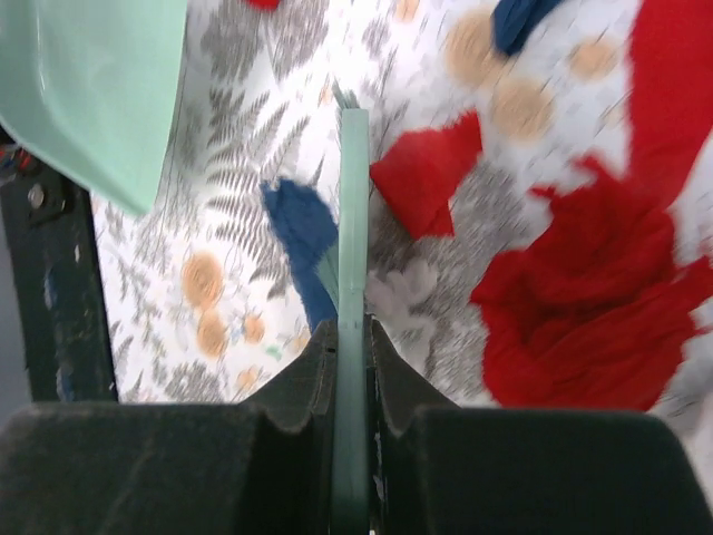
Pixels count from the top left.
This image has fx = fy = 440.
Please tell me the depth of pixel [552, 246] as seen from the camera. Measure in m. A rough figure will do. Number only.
0.21
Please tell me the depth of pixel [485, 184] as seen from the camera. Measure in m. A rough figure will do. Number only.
0.23
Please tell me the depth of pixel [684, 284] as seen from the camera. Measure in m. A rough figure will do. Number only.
0.16
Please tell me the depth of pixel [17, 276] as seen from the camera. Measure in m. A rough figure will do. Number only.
0.43
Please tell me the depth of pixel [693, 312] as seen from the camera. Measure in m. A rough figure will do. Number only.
0.16
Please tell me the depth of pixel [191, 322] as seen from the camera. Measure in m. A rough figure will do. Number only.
0.33
